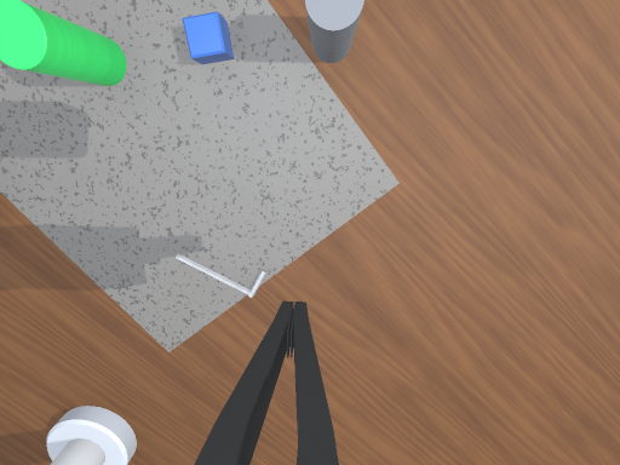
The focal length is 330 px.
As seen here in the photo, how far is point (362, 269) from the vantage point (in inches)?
11.73

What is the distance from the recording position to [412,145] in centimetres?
26.4

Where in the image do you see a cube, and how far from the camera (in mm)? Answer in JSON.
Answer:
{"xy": [208, 38], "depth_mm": 224}

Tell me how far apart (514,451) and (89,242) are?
19.02 inches

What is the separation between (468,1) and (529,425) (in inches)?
15.72

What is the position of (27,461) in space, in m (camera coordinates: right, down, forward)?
(-0.339, 0.275, 0.393)

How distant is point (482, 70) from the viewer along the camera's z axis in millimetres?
245

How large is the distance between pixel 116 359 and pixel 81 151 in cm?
21.0

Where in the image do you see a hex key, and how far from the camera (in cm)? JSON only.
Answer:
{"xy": [223, 279], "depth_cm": 30.1}

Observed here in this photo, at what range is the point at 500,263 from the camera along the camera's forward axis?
29.0 cm

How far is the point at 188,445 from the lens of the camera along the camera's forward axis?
0.37 m

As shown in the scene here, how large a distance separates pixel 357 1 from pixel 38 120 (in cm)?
27.2

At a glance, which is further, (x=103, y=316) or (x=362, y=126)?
(x=103, y=316)

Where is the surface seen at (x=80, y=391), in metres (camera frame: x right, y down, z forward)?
(-0.250, 0.173, 0.357)

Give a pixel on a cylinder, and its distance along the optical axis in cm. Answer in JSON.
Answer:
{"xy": [332, 27], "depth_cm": 16.6}

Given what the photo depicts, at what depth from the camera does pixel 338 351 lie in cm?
32.6

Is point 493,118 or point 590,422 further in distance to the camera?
point 590,422

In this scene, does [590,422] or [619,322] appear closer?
[619,322]

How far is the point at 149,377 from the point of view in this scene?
34.6 centimetres

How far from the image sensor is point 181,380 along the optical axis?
0.35 meters
